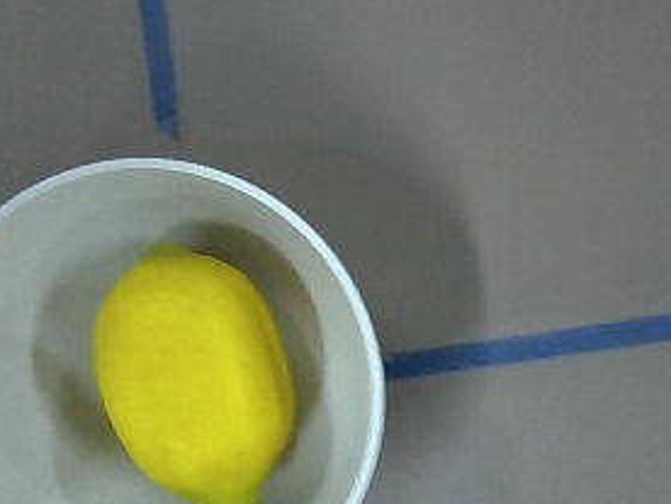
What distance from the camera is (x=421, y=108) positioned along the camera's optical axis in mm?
420

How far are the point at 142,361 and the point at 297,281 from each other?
6.4 cm

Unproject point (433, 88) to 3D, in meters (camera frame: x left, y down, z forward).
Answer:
(-0.036, -0.059, 0.419)

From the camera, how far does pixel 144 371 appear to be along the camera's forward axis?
37.5 cm

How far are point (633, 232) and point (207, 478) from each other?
0.174 metres

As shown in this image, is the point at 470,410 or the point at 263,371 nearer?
the point at 263,371

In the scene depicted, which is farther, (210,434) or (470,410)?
(470,410)

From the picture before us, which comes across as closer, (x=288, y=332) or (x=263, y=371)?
(x=263, y=371)

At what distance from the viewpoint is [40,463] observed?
414 millimetres

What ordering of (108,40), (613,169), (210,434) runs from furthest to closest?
(108,40) > (613,169) > (210,434)

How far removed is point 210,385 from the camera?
1.221ft

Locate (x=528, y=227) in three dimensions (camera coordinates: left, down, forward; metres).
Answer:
(-0.071, -0.009, 0.412)

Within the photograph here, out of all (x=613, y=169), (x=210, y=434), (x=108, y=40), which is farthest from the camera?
(x=108, y=40)

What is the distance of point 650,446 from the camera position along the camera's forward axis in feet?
1.322

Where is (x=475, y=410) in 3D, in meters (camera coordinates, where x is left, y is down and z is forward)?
(-0.052, 0.059, 0.414)

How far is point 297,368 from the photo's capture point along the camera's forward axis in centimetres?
41.5

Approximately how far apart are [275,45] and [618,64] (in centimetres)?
12.5

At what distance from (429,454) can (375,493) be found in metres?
0.025

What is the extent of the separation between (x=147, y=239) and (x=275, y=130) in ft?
0.204

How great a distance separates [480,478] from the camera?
413mm

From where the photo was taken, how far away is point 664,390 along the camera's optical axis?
403 millimetres

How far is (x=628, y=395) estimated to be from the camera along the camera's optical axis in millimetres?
405

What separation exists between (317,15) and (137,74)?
7.0 cm
